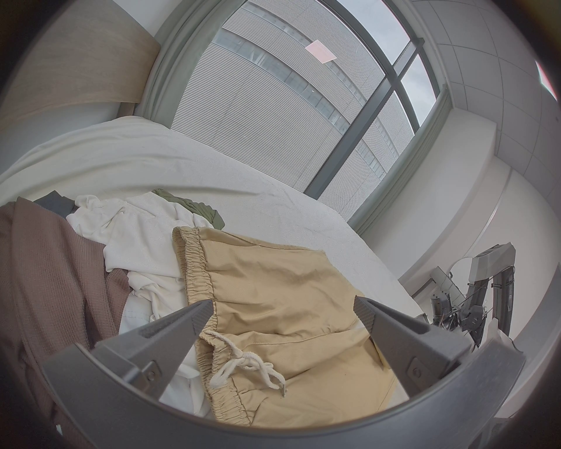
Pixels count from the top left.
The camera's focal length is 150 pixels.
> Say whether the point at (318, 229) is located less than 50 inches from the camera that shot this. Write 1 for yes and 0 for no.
1
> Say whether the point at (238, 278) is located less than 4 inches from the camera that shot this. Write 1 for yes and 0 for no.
0
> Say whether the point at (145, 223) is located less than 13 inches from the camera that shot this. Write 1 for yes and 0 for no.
1
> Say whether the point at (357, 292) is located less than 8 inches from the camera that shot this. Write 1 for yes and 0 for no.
0
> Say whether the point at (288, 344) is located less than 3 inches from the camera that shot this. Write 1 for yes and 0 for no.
0
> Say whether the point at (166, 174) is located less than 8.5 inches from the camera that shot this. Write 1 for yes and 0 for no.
0
